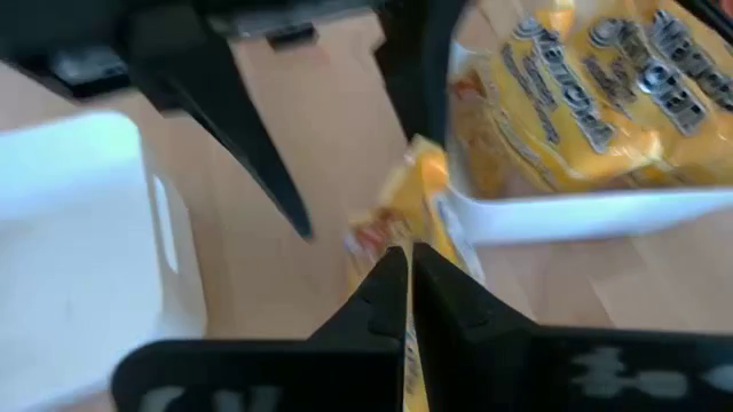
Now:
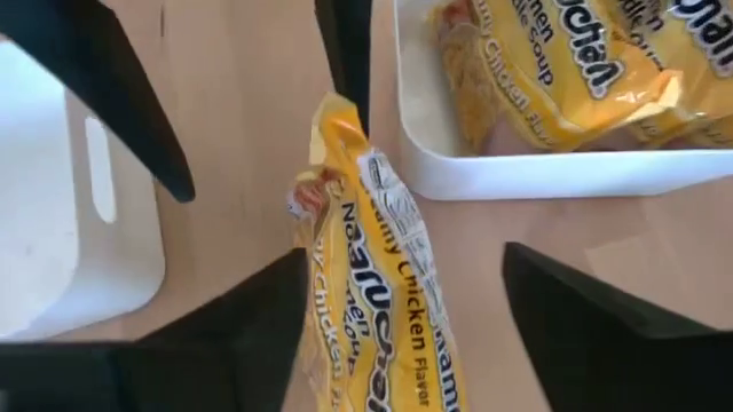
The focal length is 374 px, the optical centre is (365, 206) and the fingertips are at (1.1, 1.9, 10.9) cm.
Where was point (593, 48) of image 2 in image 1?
[592, 116]
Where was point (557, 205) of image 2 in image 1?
[564, 245]
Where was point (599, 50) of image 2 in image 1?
[596, 118]
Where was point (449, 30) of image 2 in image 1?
[458, 101]
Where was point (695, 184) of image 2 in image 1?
[673, 225]
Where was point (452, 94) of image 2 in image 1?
[465, 152]
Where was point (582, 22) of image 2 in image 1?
[579, 97]
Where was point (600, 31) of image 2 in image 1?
[593, 103]
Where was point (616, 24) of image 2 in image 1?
[603, 98]
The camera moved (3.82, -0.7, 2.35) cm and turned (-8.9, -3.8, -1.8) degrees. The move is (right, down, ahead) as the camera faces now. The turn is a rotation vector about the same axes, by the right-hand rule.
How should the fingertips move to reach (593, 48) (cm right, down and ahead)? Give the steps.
Match in image 1: (592, 116)
Lens distortion: small
Without the rotation = (592, 116) rotated by (8.9, 3.8, 1.8) degrees = (645, 54)
Disparity in x = 645 − 593 = 52 px
Pixels from centre = 645 − 365 = 280 px
Depth = (focal length × move right − pixels from centre × move ahead) / disparity = (374 × 3.82 − 280 × 2.35) / 52 = (1428.68 − 658) / 52 = 770.68 / 52 = 14.8 cm
Right of the camera = (x − centre x) × depth / focal length = (593 − 365) × 14.8 / 374 = 9.0 cm
Down from the camera = (y − centre y) × depth / focal length = (48 − 206) × 14.8 / 374 = -6.3 cm
Offset = (right, down, depth) − fingertips = (9.0, -6.3, 14.8) − (1.1, 1.9, 10.9) = (7.9, -8.2, 3.9) cm
Between the fingers? no
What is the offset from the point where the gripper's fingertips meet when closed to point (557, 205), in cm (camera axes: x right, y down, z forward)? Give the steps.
Match in image 1: (564, 245)
Lens distortion: small
Without the rotation = (564, 245) rotated by (8.9, 3.8, 1.8) degrees = (595, 194)
Disparity in x = 595 − 557 = 38 px
Pixels from centre = 595 − 365 = 230 px
Depth = (focal length × move right − pixels from centre × move ahead) / disparity = (374 × 3.82 − 230 × 2.35) / 38 = (1428.68 − 540.5) / 38 = 888.18 / 38 = 23.4 cm
Right of the camera = (x − centre x) × depth / focal length = (557 − 365) × 23.4 / 374 = 12.0 cm
Down from the camera = (y − centre y) × depth / focal length = (205 − 206) × 23.4 / 374 = -0.1 cm
Offset = (right, down, depth) − fingertips = (12.0, -0.1, 23.4) − (1.1, 1.9, 10.9) = (10.9, -2.0, 12.5) cm
Between the fingers? no
